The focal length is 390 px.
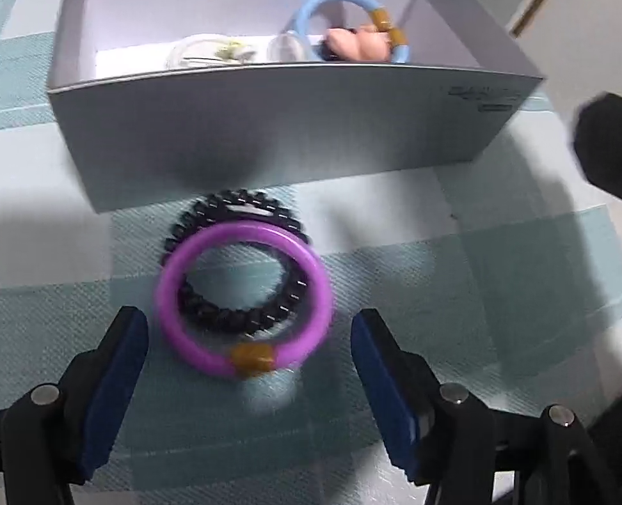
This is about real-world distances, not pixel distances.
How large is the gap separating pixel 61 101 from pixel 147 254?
6.3cm

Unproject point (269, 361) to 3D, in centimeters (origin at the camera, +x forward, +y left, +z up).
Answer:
(10.8, 1.1, -3.1)

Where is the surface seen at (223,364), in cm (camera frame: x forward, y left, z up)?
(10.8, 2.4, -3.2)

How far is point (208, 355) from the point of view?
10.9 centimetres

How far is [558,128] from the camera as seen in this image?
22.7 centimetres

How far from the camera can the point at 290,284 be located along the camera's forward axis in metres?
0.131

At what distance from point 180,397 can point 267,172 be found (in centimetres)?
8.2

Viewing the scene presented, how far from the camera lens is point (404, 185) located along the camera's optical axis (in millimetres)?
167

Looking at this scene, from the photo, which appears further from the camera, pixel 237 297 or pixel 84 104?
pixel 237 297

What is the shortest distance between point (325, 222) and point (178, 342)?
0.071 m

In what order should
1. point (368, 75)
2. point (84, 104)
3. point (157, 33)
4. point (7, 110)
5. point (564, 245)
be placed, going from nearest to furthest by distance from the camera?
point (84, 104)
point (368, 75)
point (7, 110)
point (157, 33)
point (564, 245)

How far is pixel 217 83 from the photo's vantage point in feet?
0.293

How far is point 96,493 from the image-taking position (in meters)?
0.091

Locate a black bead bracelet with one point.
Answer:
[235, 208]

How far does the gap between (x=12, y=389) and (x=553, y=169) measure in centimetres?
28.5

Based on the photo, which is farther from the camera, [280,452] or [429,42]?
[429,42]

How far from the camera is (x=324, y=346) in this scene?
131mm

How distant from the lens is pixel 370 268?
146mm
